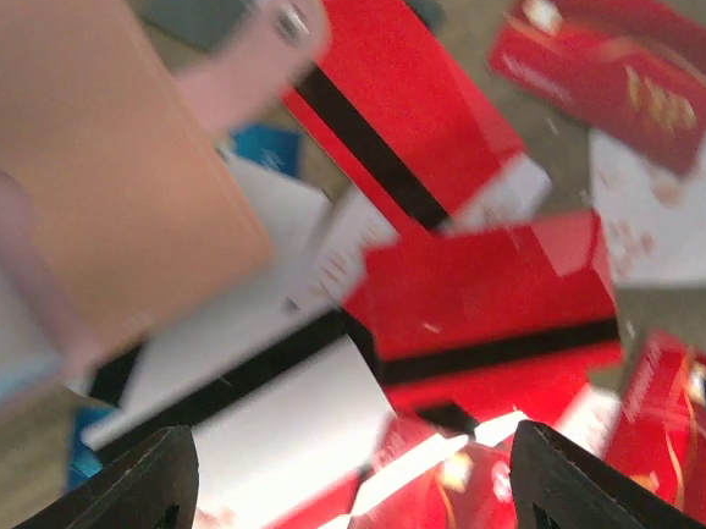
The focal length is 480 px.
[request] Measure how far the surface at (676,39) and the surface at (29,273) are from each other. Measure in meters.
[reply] 0.234 m
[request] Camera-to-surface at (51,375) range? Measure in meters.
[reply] 0.144 m
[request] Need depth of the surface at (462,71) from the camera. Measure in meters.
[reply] 0.163 m
